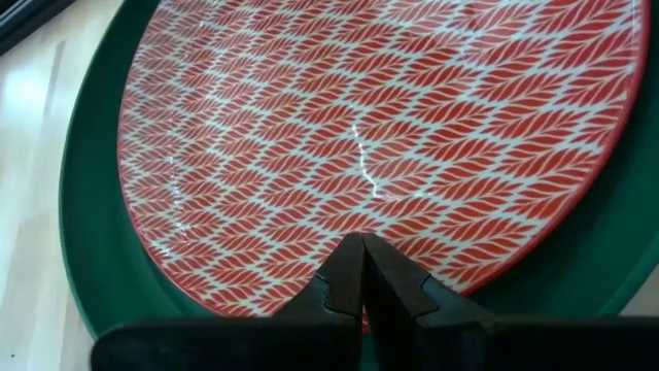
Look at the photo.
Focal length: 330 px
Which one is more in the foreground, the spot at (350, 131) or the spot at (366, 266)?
The spot at (366, 266)
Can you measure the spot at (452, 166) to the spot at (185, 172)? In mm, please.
111 millimeters
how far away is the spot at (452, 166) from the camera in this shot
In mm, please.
108 millimeters
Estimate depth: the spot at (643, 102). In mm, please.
96 millimeters
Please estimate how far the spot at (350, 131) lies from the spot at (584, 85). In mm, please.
74 millimeters
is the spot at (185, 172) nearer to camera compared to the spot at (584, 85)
Nope
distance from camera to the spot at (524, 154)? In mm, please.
102 millimeters
